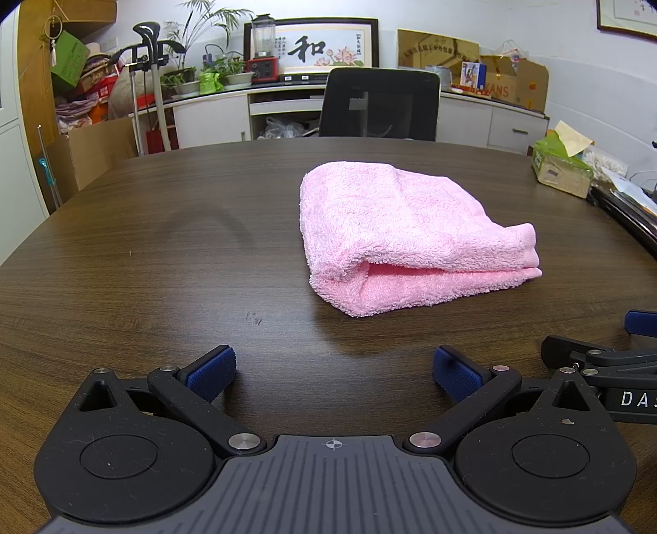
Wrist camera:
Distance between the dark wood worktop at (164,255) and the spot at (307,93) please
I need it in feet. Just the number.
Answer:
4.7
Distance between the spot at (485,56) and the spot at (435,302) please
I need it in feet. Just the number.
Answer:
6.6
Distance between the spot at (209,205) and the spot at (258,98) please
I need it in feet. Just the number.
Answer:
4.3
Distance between the spot at (375,36) and the spot at (146,117) please
I need it in feet. Just the number.
Answer:
4.7
Where along the depth axis is the dark wood worktop at (164,255), counting from the camera, in feet? Just the number.
Answer:
0.8
Of the spot at (209,205) and the spot at (258,98), which has the smaller depth?
Answer:
spot at (209,205)
Say the depth of the spot at (435,302). I need it in feet. Just the number.
Answer:
0.6
How far is the spot at (375,36) from me, looking through this camera, in feet? Just the number.
Answer:
4.8
